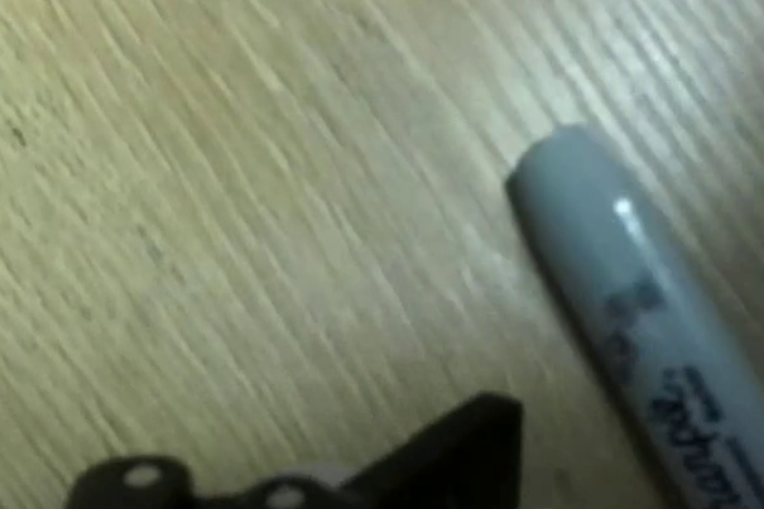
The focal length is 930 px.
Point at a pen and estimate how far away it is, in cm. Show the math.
Pixel: (690, 375)
Edge pixels: (631, 420), (743, 351)
Size in pixels = sqrt((743 - 631)**2 + (420 - 351)**2) = 132 px
Actual size ~ 2.0 cm
Depth = focal length * actual size / size in pixels = 930 * 2.0 / 132 = 14.1 cm
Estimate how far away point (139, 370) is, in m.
0.152
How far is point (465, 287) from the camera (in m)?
0.152
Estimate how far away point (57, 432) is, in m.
0.151
